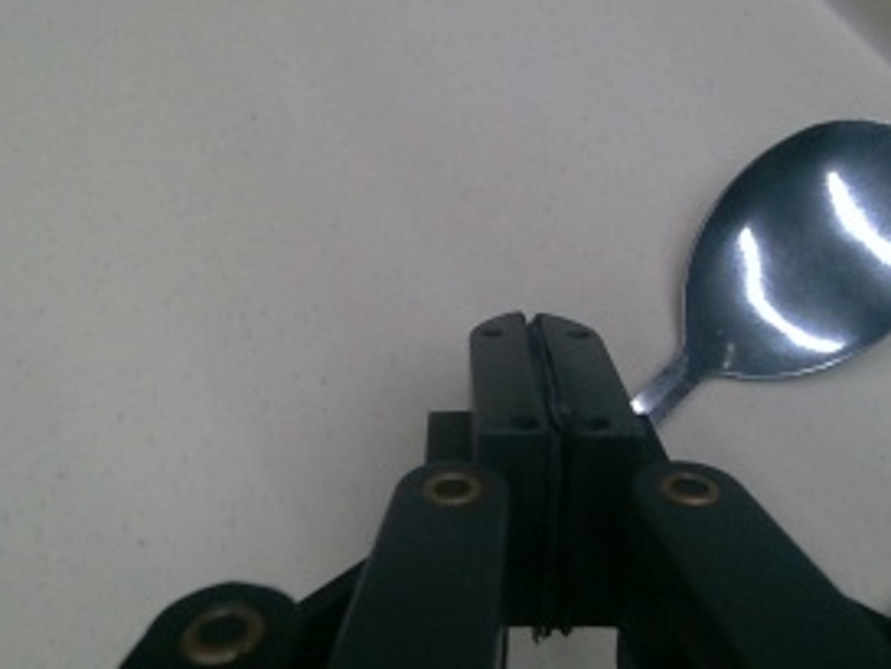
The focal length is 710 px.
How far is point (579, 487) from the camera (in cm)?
7.6
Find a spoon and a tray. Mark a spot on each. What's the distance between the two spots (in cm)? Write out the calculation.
Spoon: pixel (827, 239), depth: about 12.0 cm
Tray: pixel (184, 171), depth: about 12.5 cm
Difference in the image plane: about 11.2 cm
Depth difference = 12.5 - 12.0 = 0.5 cm
Straight-line distance = sqrt(difference in the image plane^2 + depth difference^2) = sqrt(11.2^2 + 0.5^2) = 11.2 cm
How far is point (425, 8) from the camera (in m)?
0.14
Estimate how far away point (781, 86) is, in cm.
14.3
